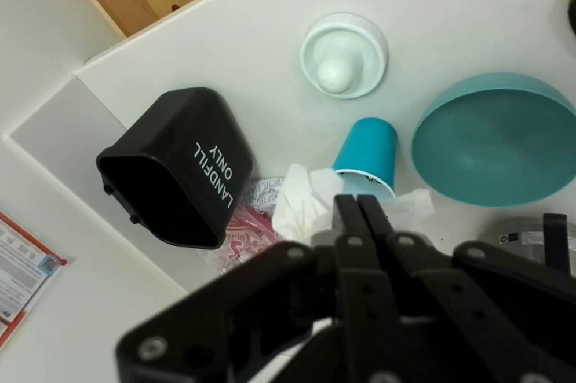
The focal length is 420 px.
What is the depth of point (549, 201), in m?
0.552
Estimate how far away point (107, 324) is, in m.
0.717
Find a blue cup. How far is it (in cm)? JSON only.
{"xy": [369, 149], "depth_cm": 49.5}
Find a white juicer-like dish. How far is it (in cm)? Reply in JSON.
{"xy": [346, 54], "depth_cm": 46.5}
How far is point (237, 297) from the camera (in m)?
0.100
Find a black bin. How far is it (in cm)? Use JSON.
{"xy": [198, 135], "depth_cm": 56.5}
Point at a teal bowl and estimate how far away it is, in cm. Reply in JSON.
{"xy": [499, 147], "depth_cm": 51.5}
